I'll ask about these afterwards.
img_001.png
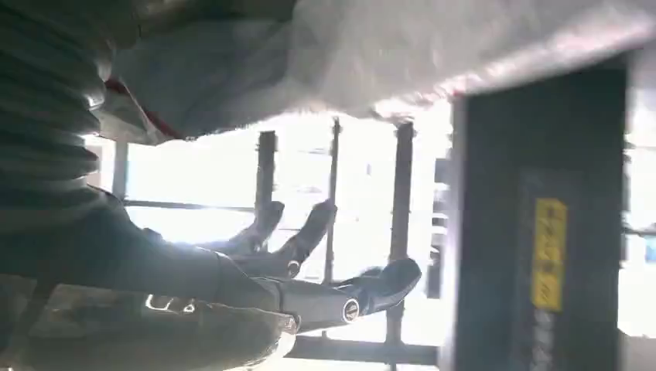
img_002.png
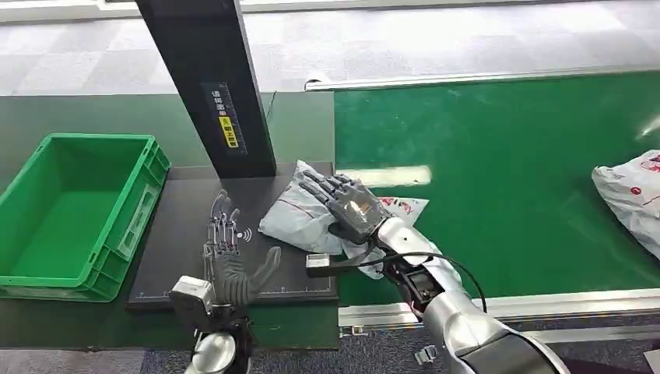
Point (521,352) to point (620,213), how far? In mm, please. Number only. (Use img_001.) 164
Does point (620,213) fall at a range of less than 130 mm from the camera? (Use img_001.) No
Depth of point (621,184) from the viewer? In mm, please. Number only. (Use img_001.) 321
